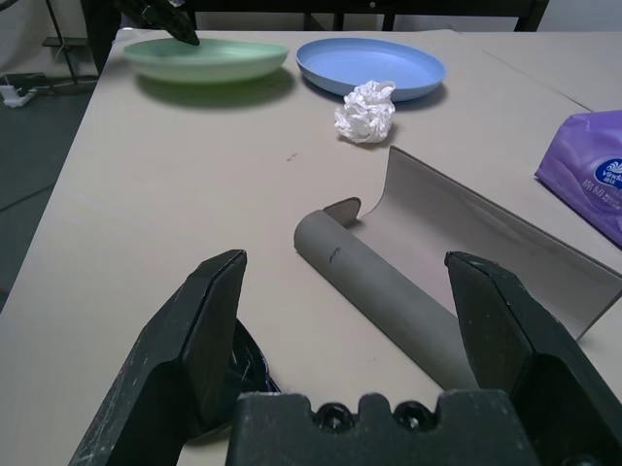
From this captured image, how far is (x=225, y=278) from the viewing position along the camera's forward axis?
0.10 metres

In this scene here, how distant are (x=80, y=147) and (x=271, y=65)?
8.98 inches

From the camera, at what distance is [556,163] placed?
0.32 meters

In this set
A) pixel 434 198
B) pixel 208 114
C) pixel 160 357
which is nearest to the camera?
pixel 160 357

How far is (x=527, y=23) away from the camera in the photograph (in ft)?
4.10

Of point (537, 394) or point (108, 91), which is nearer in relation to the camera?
point (537, 394)

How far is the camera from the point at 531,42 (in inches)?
28.30

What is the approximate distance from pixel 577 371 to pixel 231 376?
0.450ft

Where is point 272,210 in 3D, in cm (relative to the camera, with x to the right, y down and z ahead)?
(-2.4, -1.6, 28.1)

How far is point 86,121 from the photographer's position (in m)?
0.36

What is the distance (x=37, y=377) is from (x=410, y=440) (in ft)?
0.61

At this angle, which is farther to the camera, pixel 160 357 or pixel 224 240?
pixel 224 240

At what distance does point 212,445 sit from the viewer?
160 millimetres

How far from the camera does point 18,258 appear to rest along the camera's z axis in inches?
53.38

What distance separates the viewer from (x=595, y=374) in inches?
2.78

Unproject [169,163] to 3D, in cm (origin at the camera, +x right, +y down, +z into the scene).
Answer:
(-11.3, -5.7, 31.6)

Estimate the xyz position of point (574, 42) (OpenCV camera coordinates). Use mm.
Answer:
(526, -373, 743)

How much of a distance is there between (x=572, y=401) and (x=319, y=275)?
0.566 feet

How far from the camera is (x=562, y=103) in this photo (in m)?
0.49

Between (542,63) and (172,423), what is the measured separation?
74.7cm

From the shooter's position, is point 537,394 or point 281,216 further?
point 281,216

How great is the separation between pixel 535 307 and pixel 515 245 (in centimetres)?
15.0

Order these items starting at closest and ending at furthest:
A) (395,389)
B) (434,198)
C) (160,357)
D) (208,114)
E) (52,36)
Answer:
(160,357) < (395,389) < (434,198) < (208,114) < (52,36)
